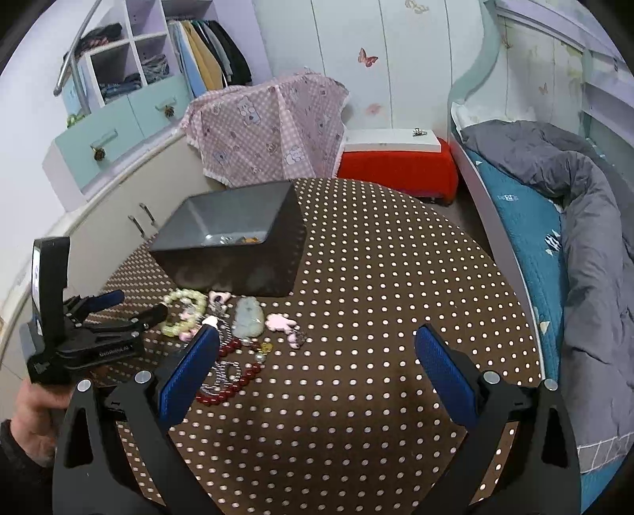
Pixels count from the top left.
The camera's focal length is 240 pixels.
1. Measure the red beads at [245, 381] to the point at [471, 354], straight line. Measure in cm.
roughly 17.4 cm
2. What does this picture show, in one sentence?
A bedroom with a polka-dot covered table holding a dark open box and some beaded jewelry, next to a bed with rumpled grey bedding, with black gripper jaws in the foreground.
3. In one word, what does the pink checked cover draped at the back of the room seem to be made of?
Fabric
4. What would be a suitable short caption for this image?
Beaded jewelry beside a dark box on a polka-dot tablecloth in a bedroom.
